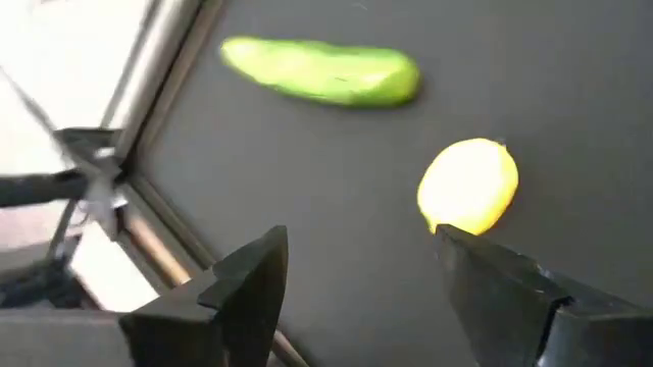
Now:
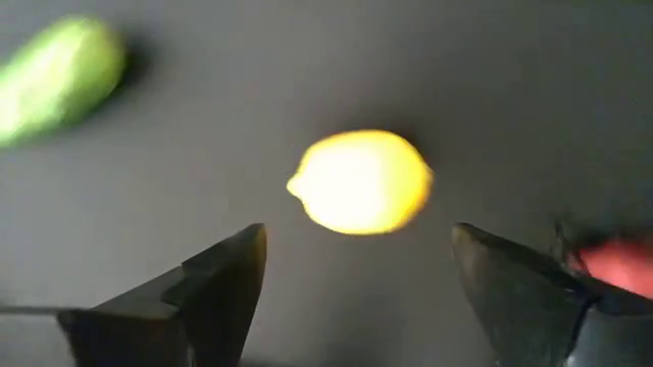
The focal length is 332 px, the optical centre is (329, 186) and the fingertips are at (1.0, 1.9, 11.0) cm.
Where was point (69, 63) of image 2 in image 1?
[383, 79]
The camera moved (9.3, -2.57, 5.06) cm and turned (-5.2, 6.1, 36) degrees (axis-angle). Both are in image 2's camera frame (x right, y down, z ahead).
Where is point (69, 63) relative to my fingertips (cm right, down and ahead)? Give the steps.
Same point in image 1: (383, 79)
Lens distortion: small
With the camera's turn undone = (383, 79) rotated by (5.2, -6.1, -36) degrees = (266, 46)
Shift in x = 266 - 69 = 197 px
Pixels from centre = 266 - 329 = -63 px
Depth = (focal length * move right - pixels from centre * move ahead) / shift = (332 * 9.3 - (-63) * 5.06) / 197 = (3087.6 - (-318.78)) / 197 = 3406.38 / 197 = 17.3 cm
Right of the camera: about -13.7 cm
Down from the camera: about -6.5 cm
Offset = (right, down, depth) - fingertips = (-13.7, -6.5, 17.3) - (1.0, 1.9, 11.0) = (-14.7, -8.4, 6.3) cm
Between the fingers? no
